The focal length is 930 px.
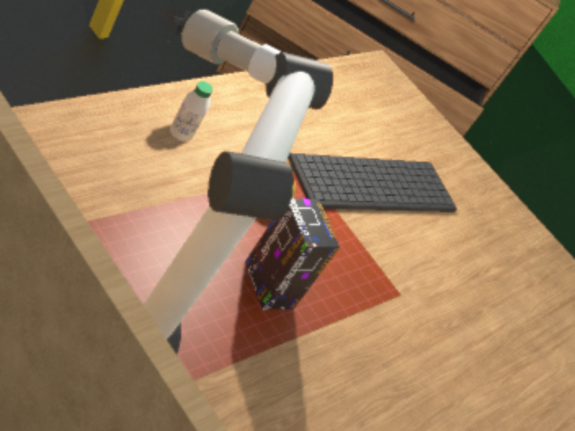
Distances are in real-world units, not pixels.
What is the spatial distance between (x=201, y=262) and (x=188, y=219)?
484 mm

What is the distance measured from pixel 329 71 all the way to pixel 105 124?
0.513 metres

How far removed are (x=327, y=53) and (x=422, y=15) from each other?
0.974 feet

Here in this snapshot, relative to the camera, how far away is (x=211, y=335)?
1418mm

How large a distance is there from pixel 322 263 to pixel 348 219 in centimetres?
31.0

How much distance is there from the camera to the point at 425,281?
5.644 ft

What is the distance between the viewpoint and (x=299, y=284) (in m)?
1.472

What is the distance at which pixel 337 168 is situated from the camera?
1798mm

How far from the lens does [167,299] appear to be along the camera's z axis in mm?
1142

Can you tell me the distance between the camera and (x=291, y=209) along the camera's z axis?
4.695ft

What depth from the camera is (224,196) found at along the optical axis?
981 mm

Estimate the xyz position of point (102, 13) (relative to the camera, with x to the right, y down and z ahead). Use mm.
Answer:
(-564, -613, 2814)

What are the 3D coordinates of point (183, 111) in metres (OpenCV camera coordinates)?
(-0.183, -0.183, 1.641)

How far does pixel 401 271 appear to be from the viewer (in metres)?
1.708

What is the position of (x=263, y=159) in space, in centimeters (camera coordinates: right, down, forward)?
(-2.6, -6.1, 101.0)

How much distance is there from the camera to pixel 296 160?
1763 millimetres
